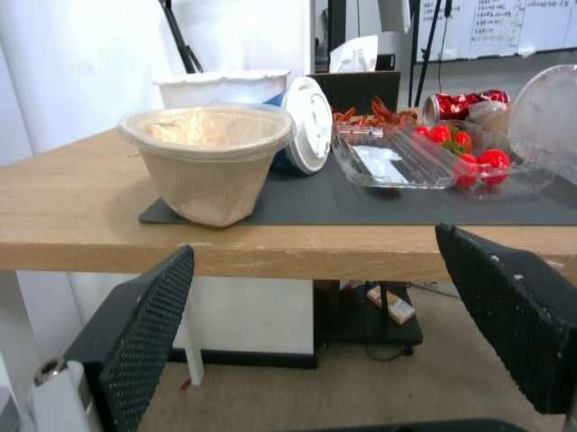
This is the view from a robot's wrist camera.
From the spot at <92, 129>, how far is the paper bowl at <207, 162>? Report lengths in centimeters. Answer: approximately 88.8 centimeters
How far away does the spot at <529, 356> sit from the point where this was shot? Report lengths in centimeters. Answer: approximately 7.5 centimeters
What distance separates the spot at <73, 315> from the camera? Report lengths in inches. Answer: approximately 41.0 inches
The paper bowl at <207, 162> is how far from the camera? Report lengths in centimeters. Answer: approximately 18.6 centimeters
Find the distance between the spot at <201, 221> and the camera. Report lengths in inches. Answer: approximately 9.4 inches
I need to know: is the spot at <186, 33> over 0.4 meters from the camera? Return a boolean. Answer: true
